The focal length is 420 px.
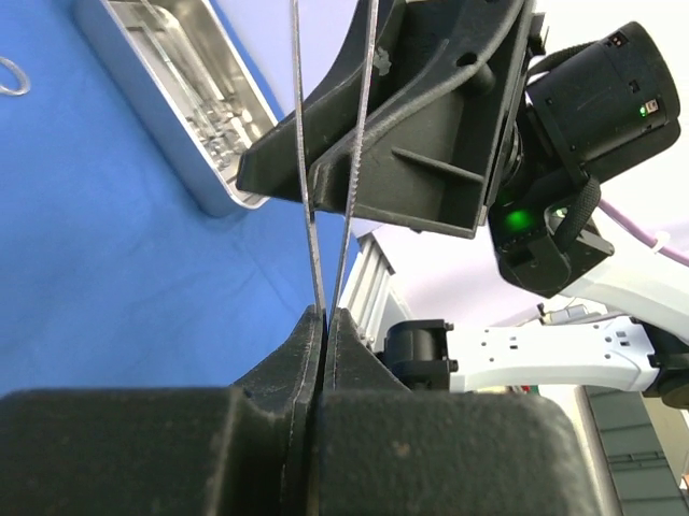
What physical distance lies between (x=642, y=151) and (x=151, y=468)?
270 millimetres

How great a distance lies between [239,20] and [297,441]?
27.08 inches

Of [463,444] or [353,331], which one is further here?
[353,331]

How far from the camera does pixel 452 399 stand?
0.107ft

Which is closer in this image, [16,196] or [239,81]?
[16,196]

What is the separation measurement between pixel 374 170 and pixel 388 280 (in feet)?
2.099

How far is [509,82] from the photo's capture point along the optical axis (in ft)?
0.520

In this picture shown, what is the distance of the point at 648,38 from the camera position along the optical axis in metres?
0.196

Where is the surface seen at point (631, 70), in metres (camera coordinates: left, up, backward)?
(-0.136, 0.093, -0.200)

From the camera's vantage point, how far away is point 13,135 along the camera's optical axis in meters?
0.278

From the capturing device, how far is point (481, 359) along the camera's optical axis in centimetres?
42.3

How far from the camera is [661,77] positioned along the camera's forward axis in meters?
0.196

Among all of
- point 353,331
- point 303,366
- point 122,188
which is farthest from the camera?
point 122,188

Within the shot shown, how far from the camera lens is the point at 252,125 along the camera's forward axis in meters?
0.511

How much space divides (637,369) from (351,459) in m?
0.464

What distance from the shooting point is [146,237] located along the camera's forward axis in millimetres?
343

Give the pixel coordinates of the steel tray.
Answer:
[184,102]

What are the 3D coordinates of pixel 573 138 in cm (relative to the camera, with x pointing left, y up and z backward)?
(-12.0, 6.6, -22.2)
